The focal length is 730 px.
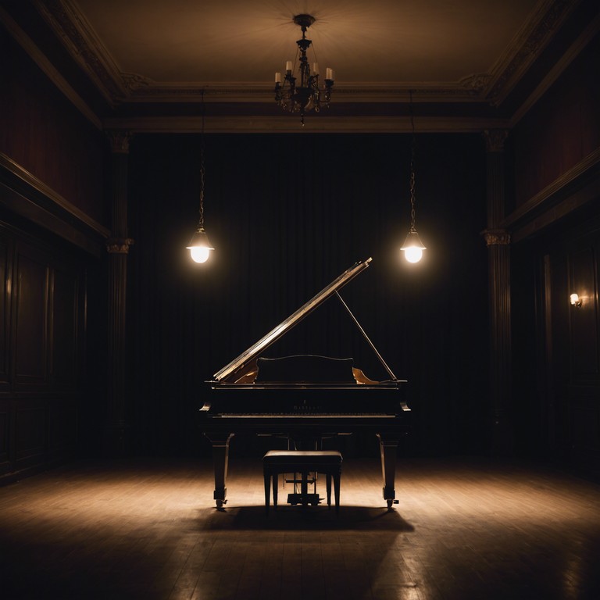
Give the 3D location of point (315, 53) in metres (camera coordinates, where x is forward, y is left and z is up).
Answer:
(7.66, -0.16, 2.58)

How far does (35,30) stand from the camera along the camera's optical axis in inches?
266

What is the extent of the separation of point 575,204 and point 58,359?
5.70m

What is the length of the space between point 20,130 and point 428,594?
5.53 metres

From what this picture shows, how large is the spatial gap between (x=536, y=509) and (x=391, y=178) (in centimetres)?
512

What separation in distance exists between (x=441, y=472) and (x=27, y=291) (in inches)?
184

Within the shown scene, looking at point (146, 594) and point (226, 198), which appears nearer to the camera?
point (146, 594)

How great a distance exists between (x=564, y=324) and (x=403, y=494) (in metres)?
3.04

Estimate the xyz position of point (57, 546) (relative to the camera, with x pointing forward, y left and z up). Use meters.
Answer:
(4.32, 1.44, -1.46)

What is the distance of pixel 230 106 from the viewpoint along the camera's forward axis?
9.02 metres

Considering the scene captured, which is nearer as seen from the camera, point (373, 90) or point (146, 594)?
point (146, 594)

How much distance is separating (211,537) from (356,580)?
1.30m

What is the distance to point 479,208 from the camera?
9.44 metres

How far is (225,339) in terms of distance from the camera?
9.29 meters

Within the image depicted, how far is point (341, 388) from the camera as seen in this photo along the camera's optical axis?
5688mm

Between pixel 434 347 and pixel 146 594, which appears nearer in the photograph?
pixel 146 594

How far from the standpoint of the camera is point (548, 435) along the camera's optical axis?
8.68m

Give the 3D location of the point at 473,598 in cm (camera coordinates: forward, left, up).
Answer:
(327, -78, -134)

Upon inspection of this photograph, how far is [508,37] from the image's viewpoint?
7305 mm

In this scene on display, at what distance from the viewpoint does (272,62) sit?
7902mm

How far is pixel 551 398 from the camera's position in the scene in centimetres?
858
